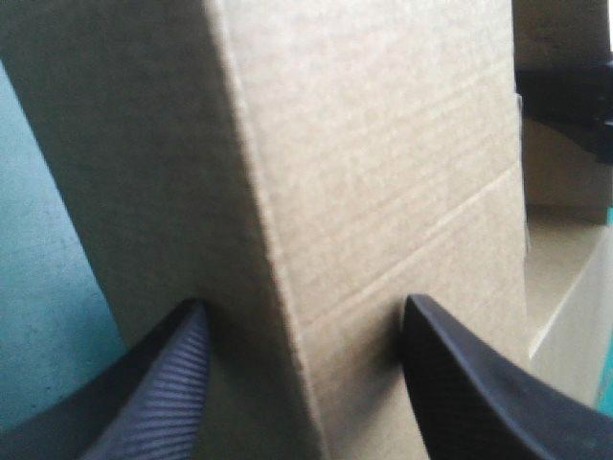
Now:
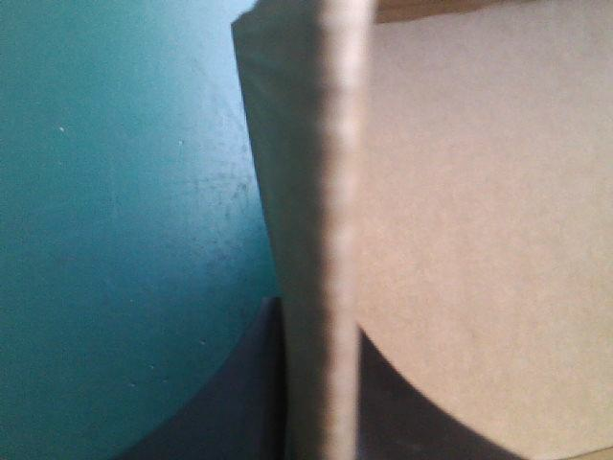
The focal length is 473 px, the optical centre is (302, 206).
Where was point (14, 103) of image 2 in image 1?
out of view
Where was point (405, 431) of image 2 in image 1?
on the gripper
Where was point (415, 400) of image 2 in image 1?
on the gripper
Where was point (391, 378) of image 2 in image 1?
on the gripper
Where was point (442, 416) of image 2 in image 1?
on the gripper
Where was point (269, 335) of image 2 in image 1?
on the gripper
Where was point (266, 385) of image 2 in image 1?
on the gripper
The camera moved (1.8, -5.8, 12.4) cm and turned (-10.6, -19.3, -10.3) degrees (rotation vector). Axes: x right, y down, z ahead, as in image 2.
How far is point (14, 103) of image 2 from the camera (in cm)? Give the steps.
Same point in image 1: out of view, so can't triangulate
Depth ≈ 27.2 cm
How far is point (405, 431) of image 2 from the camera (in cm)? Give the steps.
Same point in image 1: it moves with the camera, so can't triangulate
Depth ≈ 6.4 cm
